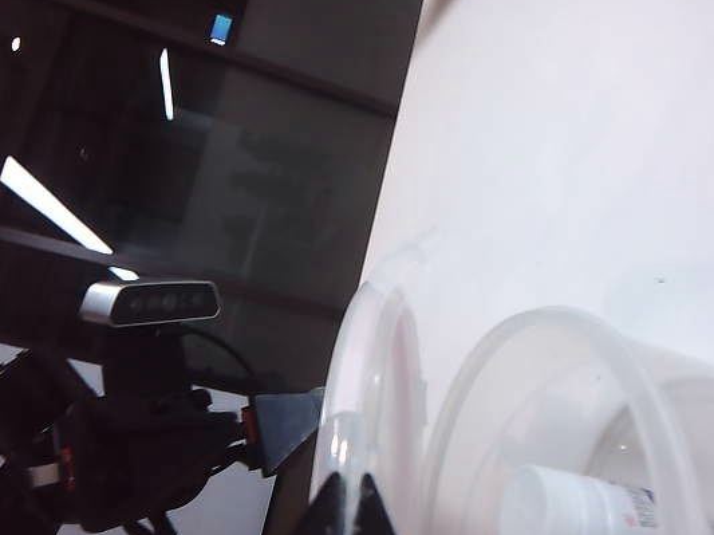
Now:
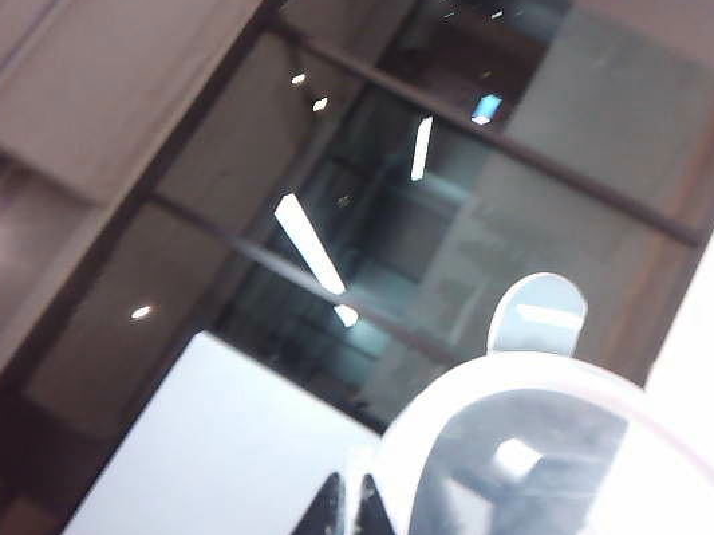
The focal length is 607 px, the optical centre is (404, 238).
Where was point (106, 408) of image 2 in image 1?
out of view
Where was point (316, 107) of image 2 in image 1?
[13, 50]
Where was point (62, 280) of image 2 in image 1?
out of view
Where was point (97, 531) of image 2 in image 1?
out of view
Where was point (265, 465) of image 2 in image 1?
hidden
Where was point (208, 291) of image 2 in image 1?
out of view
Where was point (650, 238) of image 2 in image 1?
hidden
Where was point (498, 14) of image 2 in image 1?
out of view
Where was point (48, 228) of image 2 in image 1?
out of view
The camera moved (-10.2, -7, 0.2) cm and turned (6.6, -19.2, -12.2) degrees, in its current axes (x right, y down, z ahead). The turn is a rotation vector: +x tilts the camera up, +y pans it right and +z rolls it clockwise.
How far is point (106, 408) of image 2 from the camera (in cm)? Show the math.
Match in image 1: out of view, so can't triangulate
Estimated depth ~ 281.2 cm
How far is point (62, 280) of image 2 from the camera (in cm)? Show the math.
Match in image 1: out of view, so can't triangulate
Estimated depth ~ 243.9 cm
